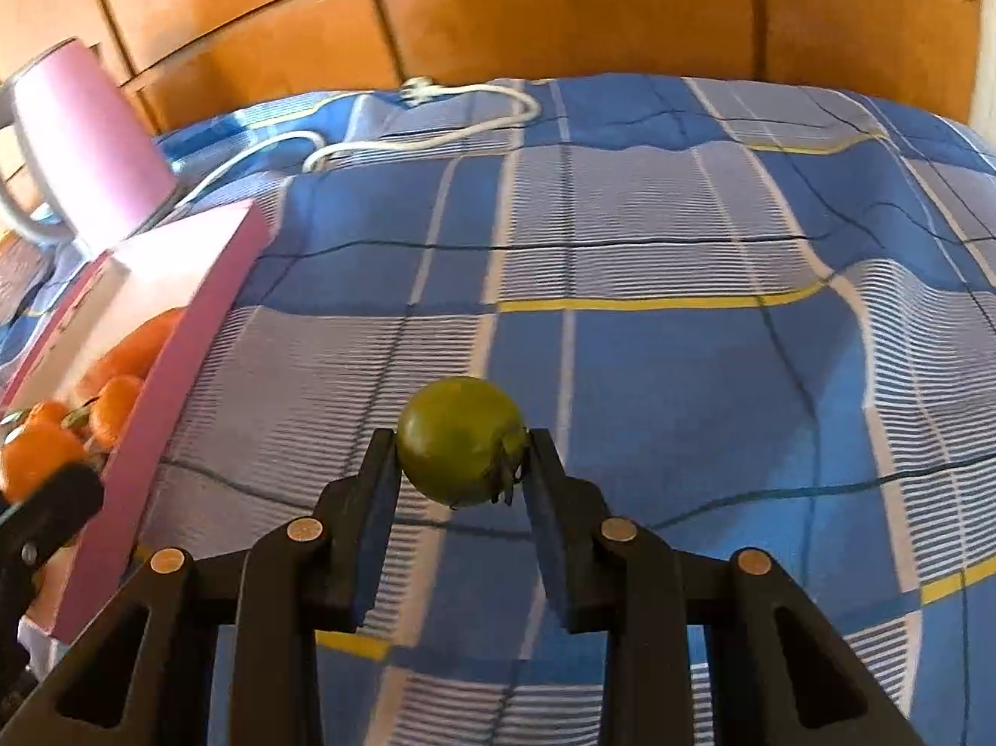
<question>Is the measured width of the green fruit at (463, 435) above 0.016 metres? Answer yes or no.</question>
<answer>yes</answer>
<question>Judging by depth from the camera, is the green fruit at (463, 435) closer or farther than the blue checked cloth at (790, 316)?</question>
<answer>closer</answer>
<question>Across the image, toward the green fruit at (463, 435), which way does the blue checked cloth at (790, 316) need to go? Left or right?</question>
<answer>left</answer>
<question>Which direction in the image, down or up, should the blue checked cloth at (790, 316) be moved toward the green fruit at (463, 435)?</question>
<answer>down</answer>
